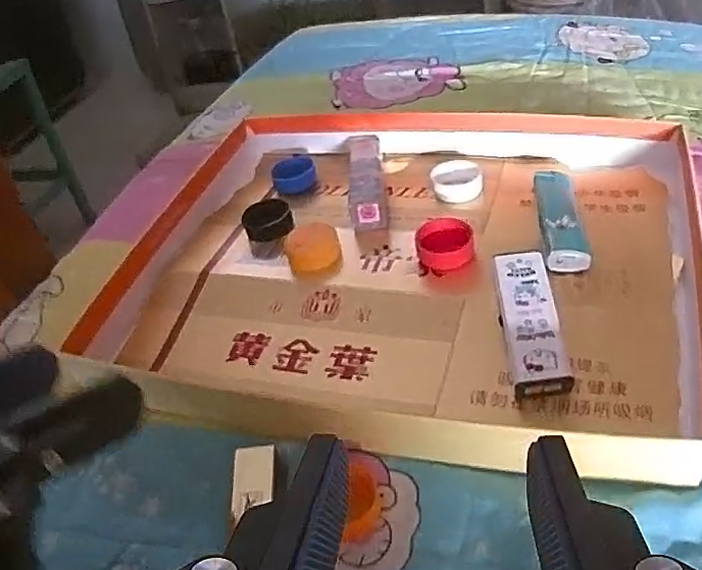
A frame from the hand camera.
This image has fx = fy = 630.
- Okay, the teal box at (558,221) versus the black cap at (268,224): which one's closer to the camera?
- The teal box is closer.
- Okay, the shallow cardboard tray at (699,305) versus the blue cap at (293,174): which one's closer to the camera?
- The shallow cardboard tray is closer.
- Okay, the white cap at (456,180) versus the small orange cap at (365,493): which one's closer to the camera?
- The small orange cap is closer.
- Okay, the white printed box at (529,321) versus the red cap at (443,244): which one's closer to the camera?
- The white printed box is closer.
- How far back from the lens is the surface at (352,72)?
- Depth: 21.8 inches.
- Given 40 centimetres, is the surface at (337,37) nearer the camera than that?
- No.
